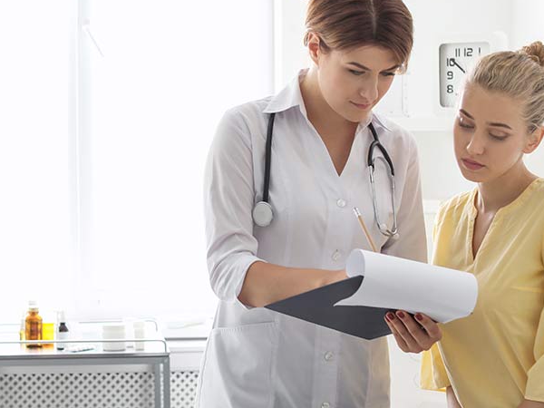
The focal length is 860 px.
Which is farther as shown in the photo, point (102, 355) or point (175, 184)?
point (175, 184)

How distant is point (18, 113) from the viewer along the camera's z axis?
123 inches

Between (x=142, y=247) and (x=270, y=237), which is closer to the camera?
(x=270, y=237)

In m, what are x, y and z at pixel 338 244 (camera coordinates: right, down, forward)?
(0.12, 0.07, 1.50)

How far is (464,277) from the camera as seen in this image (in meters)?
1.20

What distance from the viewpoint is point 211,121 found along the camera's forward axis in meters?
3.17

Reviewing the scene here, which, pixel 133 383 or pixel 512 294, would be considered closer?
pixel 512 294

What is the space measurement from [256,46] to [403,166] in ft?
5.55

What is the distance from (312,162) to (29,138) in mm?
1876

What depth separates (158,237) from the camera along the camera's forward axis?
318 cm

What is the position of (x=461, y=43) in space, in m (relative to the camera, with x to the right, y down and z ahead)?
(0.50, -0.43, 2.30)

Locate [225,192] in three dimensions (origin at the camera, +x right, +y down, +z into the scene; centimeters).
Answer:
(-8, -2, 147)

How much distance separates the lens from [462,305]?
1.20 m

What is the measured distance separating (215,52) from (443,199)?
1.21 m

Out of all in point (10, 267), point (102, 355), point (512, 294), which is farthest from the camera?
point (10, 267)

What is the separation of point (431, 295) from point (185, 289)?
209 centimetres

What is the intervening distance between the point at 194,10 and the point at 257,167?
1.79 m

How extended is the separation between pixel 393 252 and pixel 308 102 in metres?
0.32

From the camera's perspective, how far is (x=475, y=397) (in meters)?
1.44

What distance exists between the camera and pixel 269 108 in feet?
5.04

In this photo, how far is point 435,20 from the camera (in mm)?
2959

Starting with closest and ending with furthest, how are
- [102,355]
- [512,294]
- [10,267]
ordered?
[512,294], [102,355], [10,267]

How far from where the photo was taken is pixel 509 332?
4.56 ft
